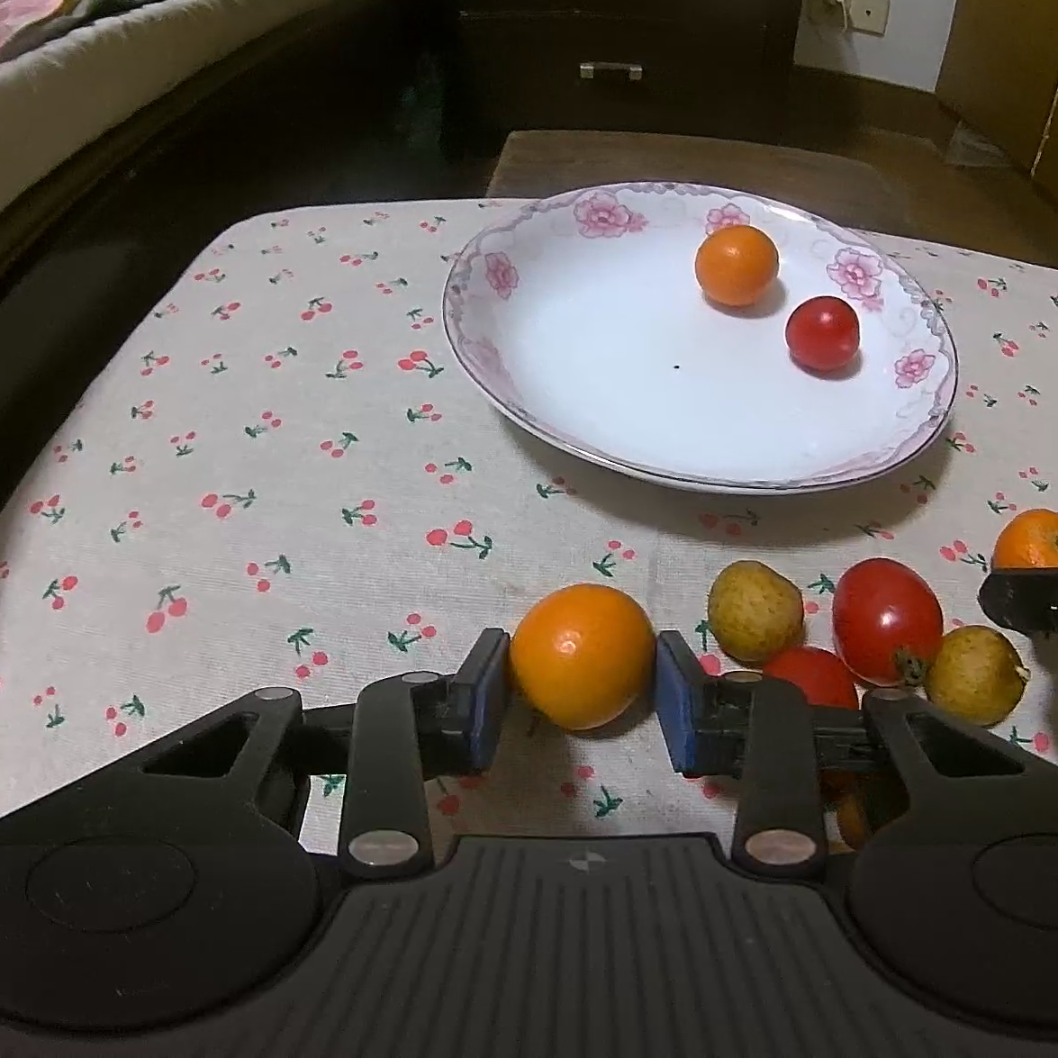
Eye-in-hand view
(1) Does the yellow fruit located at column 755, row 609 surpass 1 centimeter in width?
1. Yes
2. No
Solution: 1. Yes
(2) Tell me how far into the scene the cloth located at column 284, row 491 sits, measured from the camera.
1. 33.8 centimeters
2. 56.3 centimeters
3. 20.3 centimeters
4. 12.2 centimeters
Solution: 3. 20.3 centimeters
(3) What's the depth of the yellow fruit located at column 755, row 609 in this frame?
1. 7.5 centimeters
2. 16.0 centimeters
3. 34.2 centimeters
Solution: 2. 16.0 centimeters
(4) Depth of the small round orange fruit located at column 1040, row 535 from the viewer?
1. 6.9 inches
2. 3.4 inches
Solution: 1. 6.9 inches
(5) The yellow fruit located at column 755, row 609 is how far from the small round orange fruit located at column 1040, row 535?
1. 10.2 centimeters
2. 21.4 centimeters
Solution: 1. 10.2 centimeters
